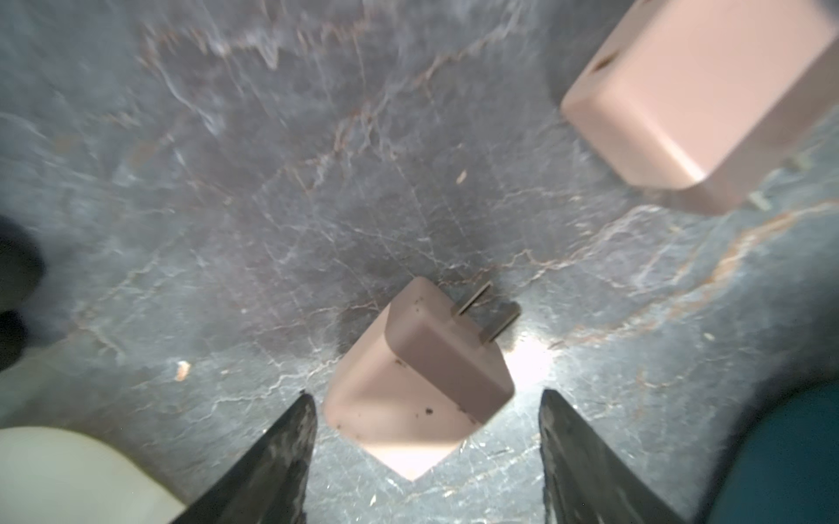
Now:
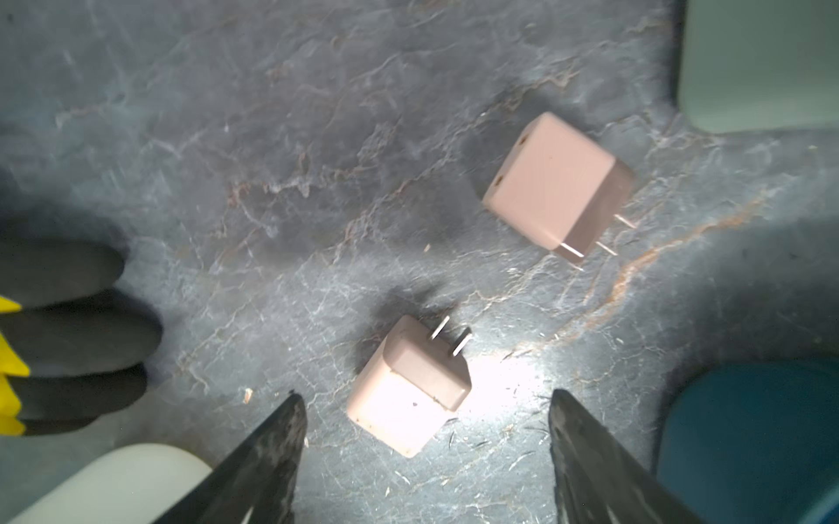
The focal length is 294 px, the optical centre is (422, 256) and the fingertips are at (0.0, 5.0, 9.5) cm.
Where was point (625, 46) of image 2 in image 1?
out of view
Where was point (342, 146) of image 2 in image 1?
out of view
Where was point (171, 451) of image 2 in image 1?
[78, 438]
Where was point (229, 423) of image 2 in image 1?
[157, 406]
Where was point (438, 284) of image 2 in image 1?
[472, 236]
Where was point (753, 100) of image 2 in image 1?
out of view
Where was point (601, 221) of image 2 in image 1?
[774, 149]
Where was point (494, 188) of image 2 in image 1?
[595, 79]
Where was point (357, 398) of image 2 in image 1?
[342, 387]
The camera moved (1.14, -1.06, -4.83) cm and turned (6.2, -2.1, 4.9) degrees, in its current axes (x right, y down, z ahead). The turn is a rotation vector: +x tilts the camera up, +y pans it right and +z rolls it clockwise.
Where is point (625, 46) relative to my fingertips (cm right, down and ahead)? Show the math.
Same point in image 1: out of view, so can't triangulate
Estimated depth ≈ 12.7 cm
Right of the camera ≈ 8.8 cm
Down from the camera ≈ -8.5 cm
From the fingertips = (right, down, depth) - fingertips = (8.8, -8.5, 12.7) - (0.0, 5.0, 9.5) = (8.8, -13.5, 3.2) cm
Between the fingers? no
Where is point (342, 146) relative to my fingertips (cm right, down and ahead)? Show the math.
Same point in image 1: out of view, so can't triangulate
Estimated depth ≈ 13.2 cm
Right of the camera ≈ -3.6 cm
Down from the camera ≈ -4.6 cm
From the fingertips = (right, down, depth) - fingertips = (-3.6, -4.6, 13.2) - (0.0, 5.0, 9.5) = (-3.6, -9.6, 3.7) cm
Between the fingers? no
